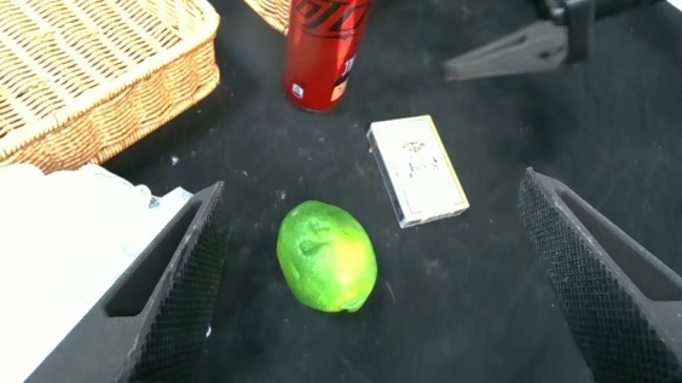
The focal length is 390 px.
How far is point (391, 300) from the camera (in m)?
0.308
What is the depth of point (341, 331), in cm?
28.9
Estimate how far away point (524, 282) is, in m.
0.342
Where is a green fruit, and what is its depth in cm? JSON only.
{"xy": [328, 262], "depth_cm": 24.8}
